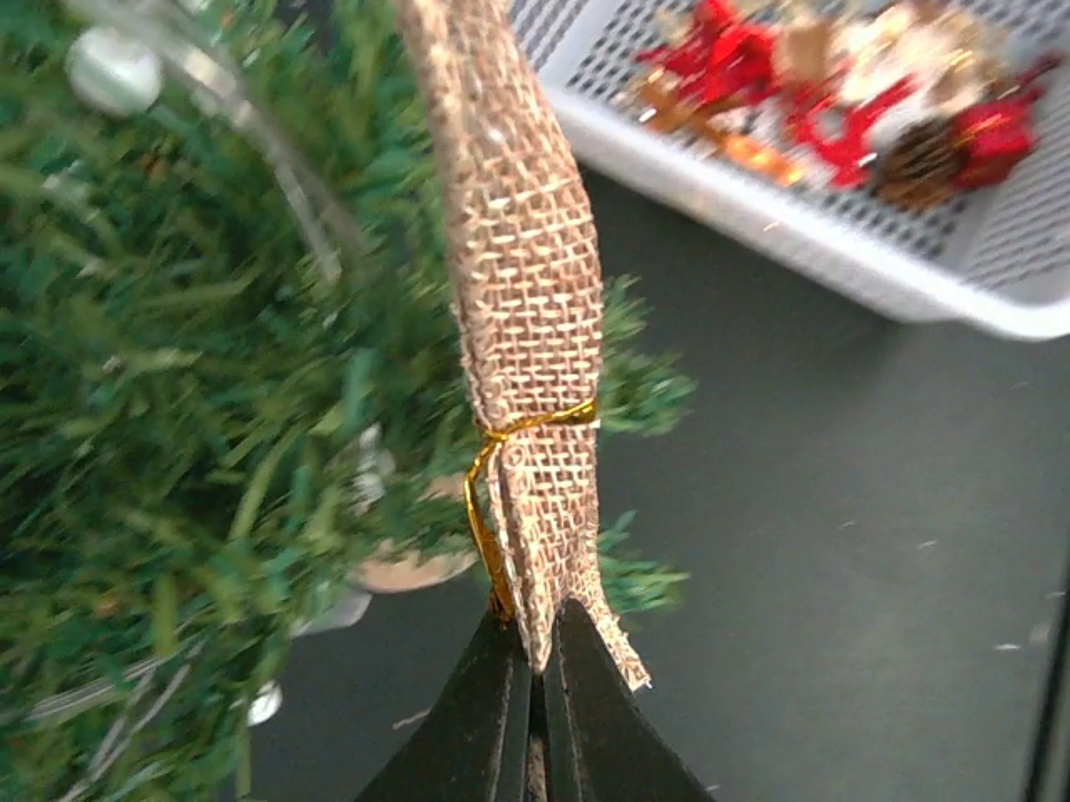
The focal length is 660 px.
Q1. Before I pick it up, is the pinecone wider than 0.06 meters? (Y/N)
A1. N

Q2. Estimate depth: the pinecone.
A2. 0.359 meters

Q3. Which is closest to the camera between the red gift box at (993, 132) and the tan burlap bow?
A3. The tan burlap bow

